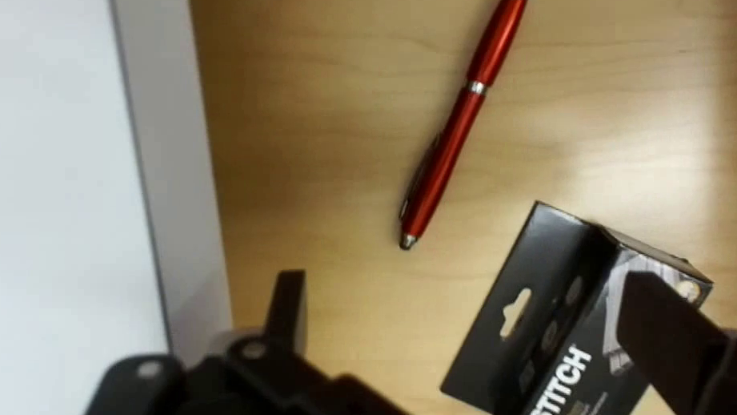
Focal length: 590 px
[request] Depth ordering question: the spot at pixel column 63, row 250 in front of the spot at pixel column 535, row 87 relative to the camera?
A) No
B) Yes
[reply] B)
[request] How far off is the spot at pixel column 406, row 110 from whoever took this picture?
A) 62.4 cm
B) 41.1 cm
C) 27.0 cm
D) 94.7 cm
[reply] C)
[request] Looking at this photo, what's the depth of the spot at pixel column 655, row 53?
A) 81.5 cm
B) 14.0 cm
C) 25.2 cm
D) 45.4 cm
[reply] C)
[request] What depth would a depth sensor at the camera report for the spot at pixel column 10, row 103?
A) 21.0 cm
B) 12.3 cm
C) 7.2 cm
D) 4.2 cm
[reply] B)
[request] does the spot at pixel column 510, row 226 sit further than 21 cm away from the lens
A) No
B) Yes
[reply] B)
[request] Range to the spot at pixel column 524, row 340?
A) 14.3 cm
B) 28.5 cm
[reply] B)
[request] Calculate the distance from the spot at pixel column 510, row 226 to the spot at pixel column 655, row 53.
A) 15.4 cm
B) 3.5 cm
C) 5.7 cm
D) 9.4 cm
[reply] D)
